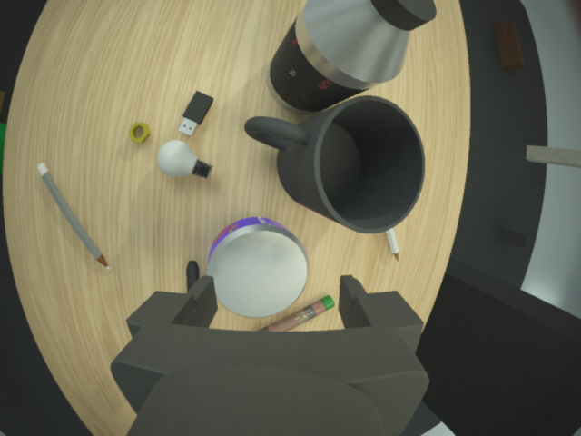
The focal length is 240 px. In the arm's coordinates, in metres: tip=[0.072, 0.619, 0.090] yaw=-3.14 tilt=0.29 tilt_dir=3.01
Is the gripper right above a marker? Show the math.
Marker: at (301, 315)
Going straight down, the gripper lands at: (264, 270)
Error right in the image ≈ 0.038 m
Error up in the image ≈ -0.069 m
Image right, in the arm's axes = (cos(yaw), sin(yaw)) = (cos(-3.14), sin(-3.14)) = (-1.000, -0.002)
Image up, in the arm's axes = (-sin(yaw), cos(yaw)) = (0.002, -1.000)
Move = error right × image right + error up × image up = 0.038 × (-1.000, -0.002) + (-0.069) × (0.002, -1.000) = (-0.038, 0.069) m
Target = tip + move = (0.072, 0.619) + (-0.038, 0.069) = (0.034, 0.688) m
Distance to move = √((-0.038)² + 0.069²) = 0.079 m
Lined up (within 0.02 m)? 0.079 ≥ 0.02, so no
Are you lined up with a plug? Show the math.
Plug: at (192, 273)
Going straight down, the gripper lands at: (264, 270)
Error right in the image ≈ -0.061 m
Error up in the image ≈ -0.008 m
Image right, in the arm's axes = (cos(yaw), sin(yaw)) = (cos(-3.14), sin(-3.14)) = (-1.000, -0.002)
Image up, in the arm's axes = (-sin(yaw), cos(yaw)) = (0.002, -1.000)
Move = error right × image right + error up × image up = -0.061 × (-1.000, -0.002) + (-0.008) × (0.002, -1.000) = (0.061, 0.008) m
Target = tip + move = (0.072, 0.619) + (0.061, 0.008) = (0.133, 0.627) m
Distance to move = √(0.061² + 0.008²) = 0.062 m
Lined up (within 0.02 m)? 0.062 ≥ 0.02, so no
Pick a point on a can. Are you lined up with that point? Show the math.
Can: at (258, 267)
Going straight down, the gripper lands at: (264, 270)
Error right in the image ≈ -0.005 m
Error up in the image ≈ 0.003 m
Image right, in the arm's axes = (cos(yaw), sin(yaw)) = (cos(-3.14), sin(-3.14)) = (-1.000, -0.002)
Image up, in the arm's axes = (-sin(yaw), cos(yaw)) = (0.002, -1.000)
Move = error right × image right + error up × image up = -0.005 × (-1.000, -0.002) + 0.003 × (0.002, -1.000) = (0.005, -0.003) m
Target = tip + move = (0.072, 0.619) + (0.005, -0.003) = (0.077, 0.616) m
Distance to move = √(0.005² + (-0.003)²) = 0.006 m
Lined up (within 0.02 m)? 0.006 < 0.02, so yes
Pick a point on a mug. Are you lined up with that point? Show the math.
Mug: at (351, 162)
Going straight down, the gripper lands at: (264, 270)
Error right in the image ≈ 0.092 m
Error up in the image ≈ 0.082 m
Image right, in the arm's axes = (cos(yaw), sin(yaw)) = (cos(-3.14), sin(-3.14)) = (-1.000, -0.002)
Image up, in the arm's axes = (-sin(yaw), cos(yaw)) = (0.002, -1.000)
Move = error right × image right + error up × image up = 0.092 × (-1.000, -0.002) + 0.082 × (0.002, -1.000) = (-0.092, -0.082) m
Target = tip + move = (0.072, 0.619) + (-0.092, -0.082) = (-0.020, 0.537) m
Distance to move = √((-0.092)² + (-0.082)²) = 0.123 m
Lined up (within 0.02 m)? 0.123 ≥ 0.02, so no
